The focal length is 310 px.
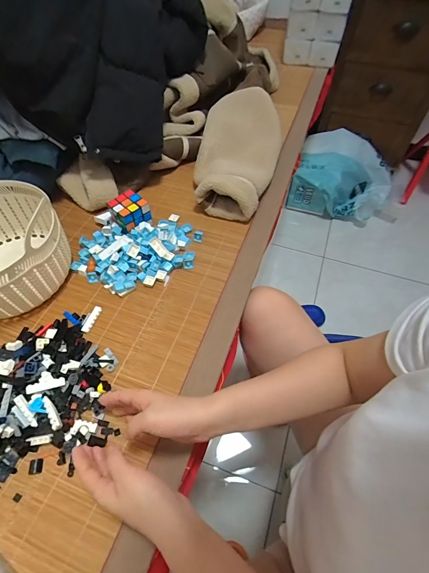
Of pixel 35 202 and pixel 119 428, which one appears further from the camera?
pixel 35 202

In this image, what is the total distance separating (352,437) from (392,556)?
3.48 inches

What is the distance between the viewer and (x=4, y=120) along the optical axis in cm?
57.3

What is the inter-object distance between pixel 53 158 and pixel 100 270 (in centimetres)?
26.0

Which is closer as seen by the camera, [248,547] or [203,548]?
[203,548]

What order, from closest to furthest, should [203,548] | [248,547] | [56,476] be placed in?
[203,548], [56,476], [248,547]

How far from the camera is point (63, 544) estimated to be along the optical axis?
35.2 cm

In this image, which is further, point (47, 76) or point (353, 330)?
point (353, 330)

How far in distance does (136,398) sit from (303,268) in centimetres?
93.3

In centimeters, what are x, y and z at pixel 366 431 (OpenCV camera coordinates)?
(14.0, 13.3, 28.2)

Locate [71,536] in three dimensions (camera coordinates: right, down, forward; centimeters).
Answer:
(-16.6, 29.0, 35.6)

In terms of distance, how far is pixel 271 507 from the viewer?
0.753 meters

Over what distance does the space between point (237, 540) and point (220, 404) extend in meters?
0.576

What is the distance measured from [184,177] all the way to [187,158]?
0.203ft

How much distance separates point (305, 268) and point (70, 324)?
89.9 centimetres

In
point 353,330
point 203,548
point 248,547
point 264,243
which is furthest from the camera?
point 353,330

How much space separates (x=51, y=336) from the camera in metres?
0.493

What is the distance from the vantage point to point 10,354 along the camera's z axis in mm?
467

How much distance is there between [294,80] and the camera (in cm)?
102.4

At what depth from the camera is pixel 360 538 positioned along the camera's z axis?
0.245 m

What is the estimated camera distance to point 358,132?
1.337m

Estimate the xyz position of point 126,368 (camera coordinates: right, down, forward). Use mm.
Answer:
(-135, 126, 471)

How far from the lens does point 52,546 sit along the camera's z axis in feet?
1.154
